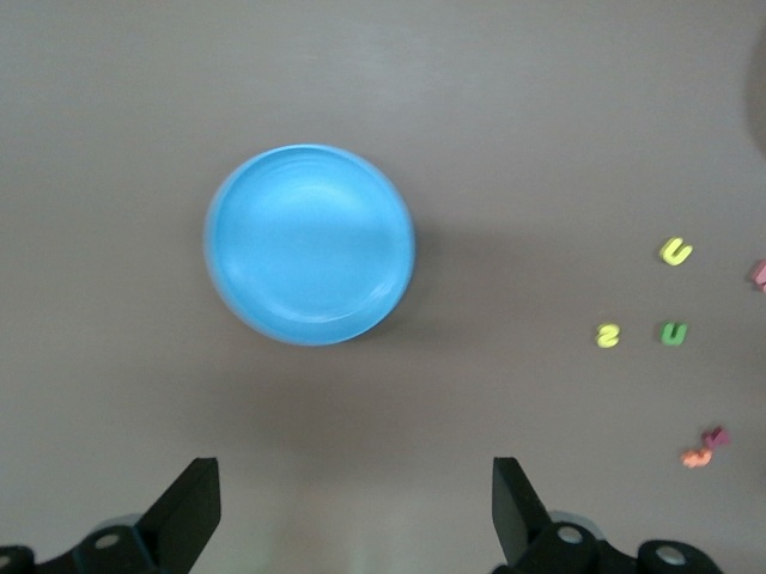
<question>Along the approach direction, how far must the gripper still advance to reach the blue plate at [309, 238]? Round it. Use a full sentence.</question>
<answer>The fingertips would draw level with the blue plate at [309, 238] after a forward move of 30 cm.</answer>
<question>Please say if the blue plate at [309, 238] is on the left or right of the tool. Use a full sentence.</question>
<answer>Aligning the TCP with the blue plate at [309, 238] requires a shift to the left.</answer>
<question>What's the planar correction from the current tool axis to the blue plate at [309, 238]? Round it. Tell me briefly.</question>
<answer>Go 7 cm left and 9 cm up.</answer>
